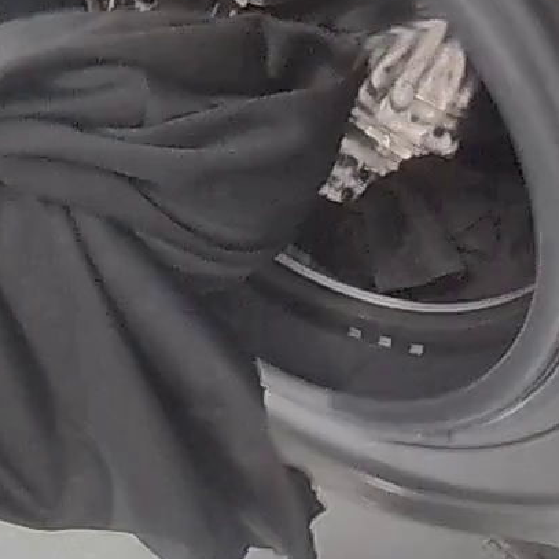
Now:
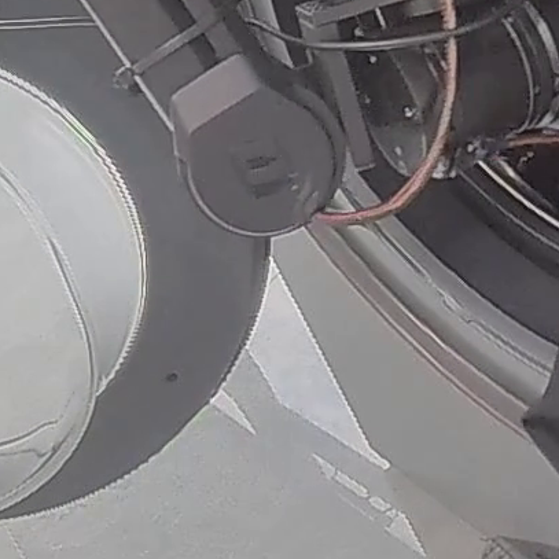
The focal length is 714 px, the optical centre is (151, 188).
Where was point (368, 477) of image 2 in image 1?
hidden
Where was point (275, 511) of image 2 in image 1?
out of view
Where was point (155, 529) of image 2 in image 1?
out of view
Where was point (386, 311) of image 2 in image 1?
hidden
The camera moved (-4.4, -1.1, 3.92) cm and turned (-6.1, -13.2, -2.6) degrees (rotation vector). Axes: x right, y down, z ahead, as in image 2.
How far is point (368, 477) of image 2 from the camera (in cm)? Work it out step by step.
In image 1: hidden, so can't triangulate
Estimated depth ≈ 66.7 cm
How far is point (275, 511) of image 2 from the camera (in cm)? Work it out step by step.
In image 1: out of view, so can't triangulate
Estimated depth ≈ 68.8 cm
